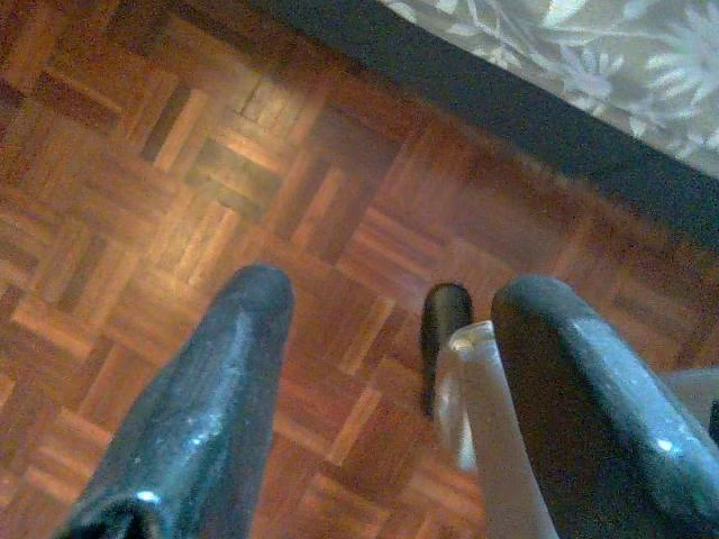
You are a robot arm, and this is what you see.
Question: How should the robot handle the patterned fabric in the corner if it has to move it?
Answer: Pinch an edge and pull gently

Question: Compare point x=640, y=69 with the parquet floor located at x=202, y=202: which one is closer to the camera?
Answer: point x=640, y=69

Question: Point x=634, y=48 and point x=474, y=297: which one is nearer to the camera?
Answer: point x=634, y=48

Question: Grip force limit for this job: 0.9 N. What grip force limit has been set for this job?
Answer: The grip force limit is set to 0.9 N.

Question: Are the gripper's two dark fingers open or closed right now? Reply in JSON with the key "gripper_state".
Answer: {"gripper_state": "open"}

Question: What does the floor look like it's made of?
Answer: Wood

